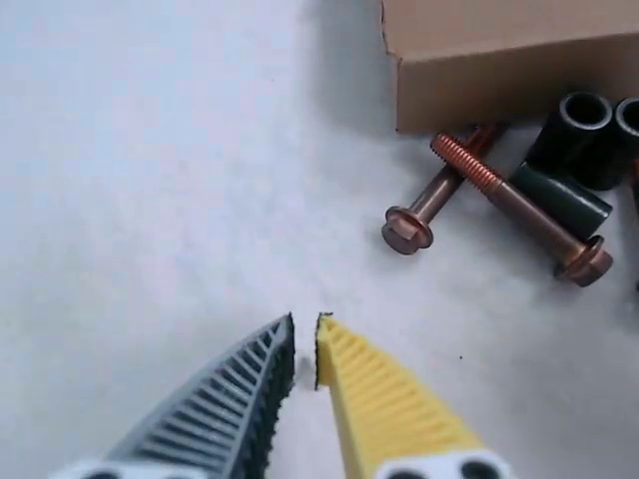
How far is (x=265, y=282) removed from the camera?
0.573 feet

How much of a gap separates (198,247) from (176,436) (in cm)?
10.8

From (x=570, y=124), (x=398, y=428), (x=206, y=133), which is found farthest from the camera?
(x=206, y=133)

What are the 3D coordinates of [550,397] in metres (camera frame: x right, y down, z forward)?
(0.076, 0.052, 0.149)

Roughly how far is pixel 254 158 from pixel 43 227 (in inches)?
3.75

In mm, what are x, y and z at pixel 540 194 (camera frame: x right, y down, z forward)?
(80, -17, 163)

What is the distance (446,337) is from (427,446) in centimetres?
8.0

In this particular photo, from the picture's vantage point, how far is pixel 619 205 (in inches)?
6.79

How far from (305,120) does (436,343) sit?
0.111 meters

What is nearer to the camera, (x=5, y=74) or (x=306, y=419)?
(x=306, y=419)

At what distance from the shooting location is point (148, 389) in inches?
6.42

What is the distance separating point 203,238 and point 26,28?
17.4 cm

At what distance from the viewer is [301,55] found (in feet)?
0.716

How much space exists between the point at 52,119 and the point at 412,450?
0.222 meters

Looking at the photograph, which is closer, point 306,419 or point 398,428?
point 398,428

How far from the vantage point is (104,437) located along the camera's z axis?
0.158 meters

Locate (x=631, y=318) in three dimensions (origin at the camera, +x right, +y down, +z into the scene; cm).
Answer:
(10.9, 2.7, 15.7)

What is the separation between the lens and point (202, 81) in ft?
0.716

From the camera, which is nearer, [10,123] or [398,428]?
[398,428]

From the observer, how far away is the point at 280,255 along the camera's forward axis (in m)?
0.178

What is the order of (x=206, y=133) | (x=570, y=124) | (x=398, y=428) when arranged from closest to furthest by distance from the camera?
(x=398, y=428) < (x=570, y=124) < (x=206, y=133)

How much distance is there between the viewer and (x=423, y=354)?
0.519 feet

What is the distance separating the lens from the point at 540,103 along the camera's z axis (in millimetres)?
174
